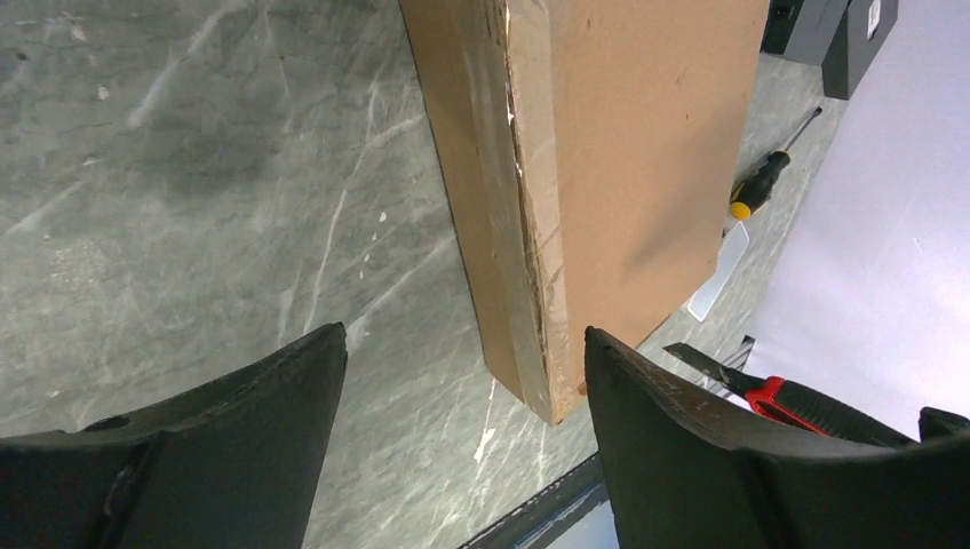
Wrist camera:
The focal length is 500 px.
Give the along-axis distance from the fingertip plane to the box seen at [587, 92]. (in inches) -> 3.8 inches
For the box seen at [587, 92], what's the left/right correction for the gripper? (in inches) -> Right by 1.8 inches
